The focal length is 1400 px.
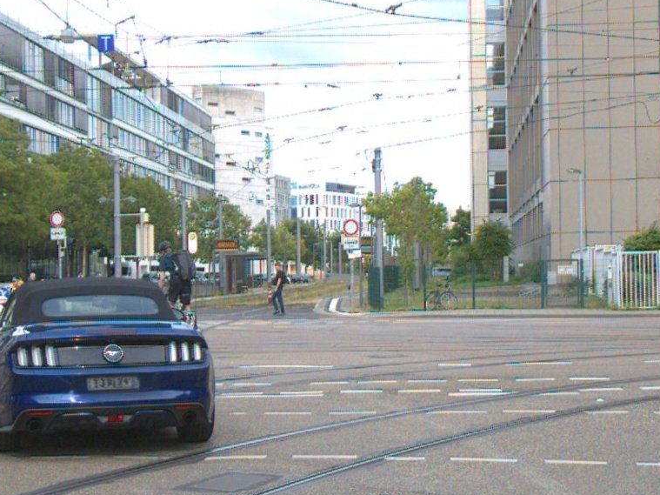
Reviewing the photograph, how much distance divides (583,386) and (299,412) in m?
4.00

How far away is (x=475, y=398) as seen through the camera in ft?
49.3

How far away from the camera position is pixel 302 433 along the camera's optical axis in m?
12.2

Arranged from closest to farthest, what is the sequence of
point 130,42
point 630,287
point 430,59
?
point 130,42
point 430,59
point 630,287

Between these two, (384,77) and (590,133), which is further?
(590,133)

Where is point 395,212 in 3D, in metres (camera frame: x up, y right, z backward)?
(1.35, 2.63, -57.04)

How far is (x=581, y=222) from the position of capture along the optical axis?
66.1 m

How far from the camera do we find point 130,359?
1069 centimetres

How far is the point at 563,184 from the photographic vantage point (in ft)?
217

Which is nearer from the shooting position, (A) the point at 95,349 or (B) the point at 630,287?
(A) the point at 95,349

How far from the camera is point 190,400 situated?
425 inches

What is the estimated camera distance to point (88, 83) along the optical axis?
1230 inches

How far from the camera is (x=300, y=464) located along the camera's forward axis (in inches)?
406

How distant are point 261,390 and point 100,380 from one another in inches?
236

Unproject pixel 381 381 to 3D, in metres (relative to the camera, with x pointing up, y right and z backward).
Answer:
(-1.59, 0.64, -17.53)

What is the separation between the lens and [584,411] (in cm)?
1378

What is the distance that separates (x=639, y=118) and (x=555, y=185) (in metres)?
4.85

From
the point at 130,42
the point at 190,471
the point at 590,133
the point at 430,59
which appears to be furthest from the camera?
the point at 590,133

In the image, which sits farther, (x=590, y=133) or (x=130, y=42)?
(x=590, y=133)

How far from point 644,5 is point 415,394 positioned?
2108 inches

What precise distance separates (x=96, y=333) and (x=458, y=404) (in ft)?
16.4

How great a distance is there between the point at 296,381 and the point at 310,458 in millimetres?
7180

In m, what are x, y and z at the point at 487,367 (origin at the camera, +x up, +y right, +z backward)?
(-1.58, 2.17, -19.43)
